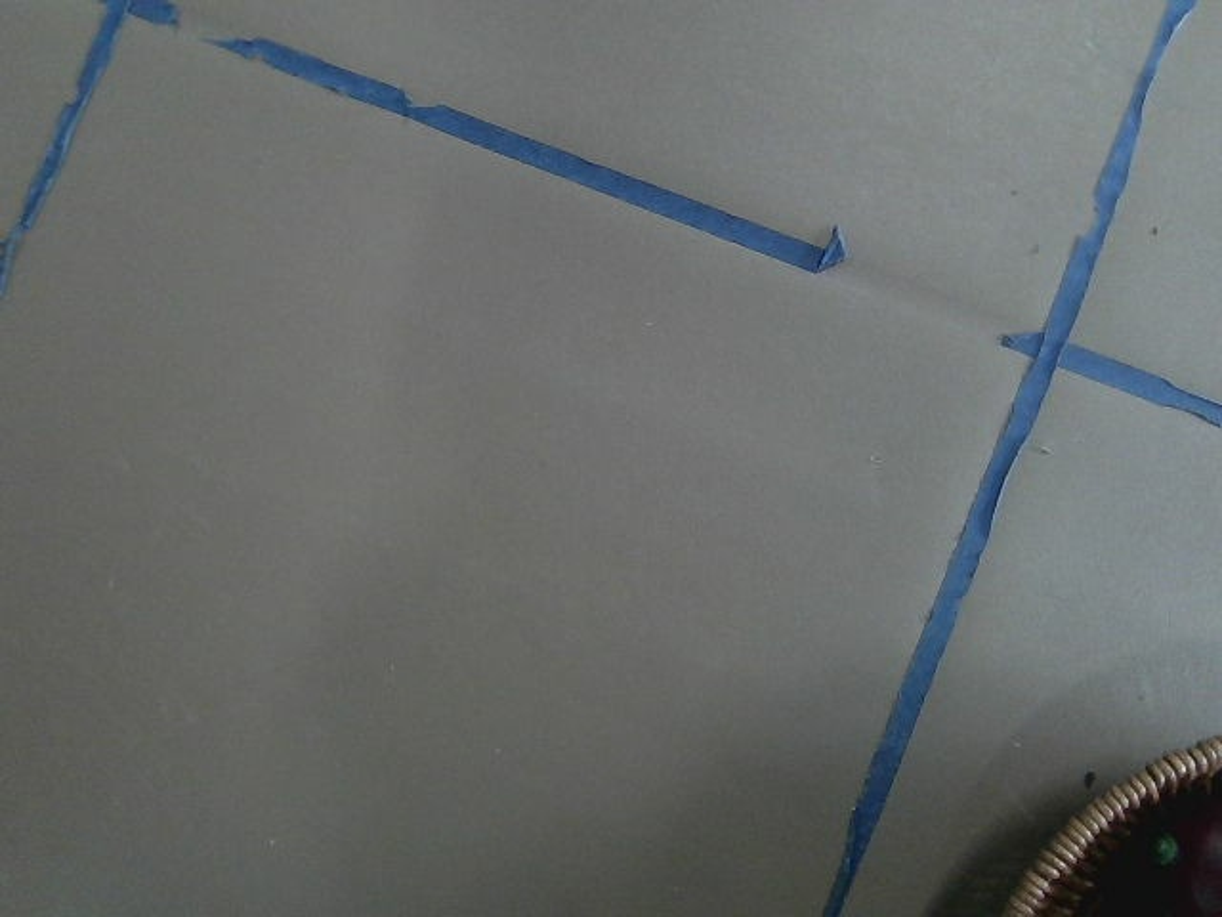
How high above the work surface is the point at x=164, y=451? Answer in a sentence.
Its height is 0.0cm.
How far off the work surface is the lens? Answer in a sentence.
The camera is at 34.2cm.
